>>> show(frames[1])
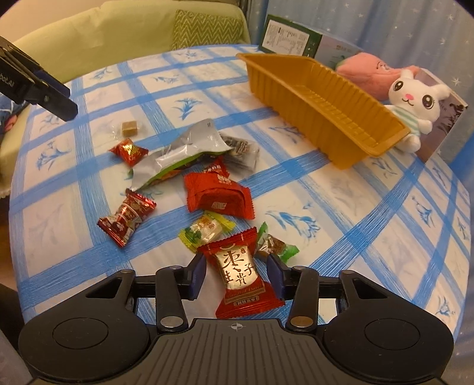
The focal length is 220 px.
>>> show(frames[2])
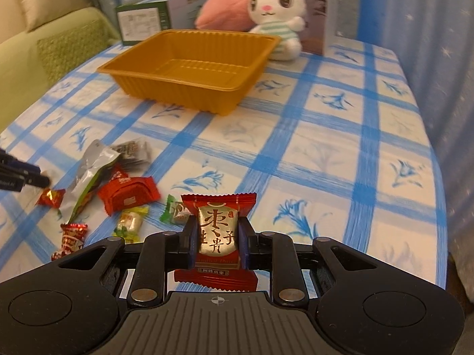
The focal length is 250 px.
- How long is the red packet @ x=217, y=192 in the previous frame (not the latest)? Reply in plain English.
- 2.4 inches or so.
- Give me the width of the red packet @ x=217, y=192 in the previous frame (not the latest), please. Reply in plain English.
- Somewhere near 1.4 inches.
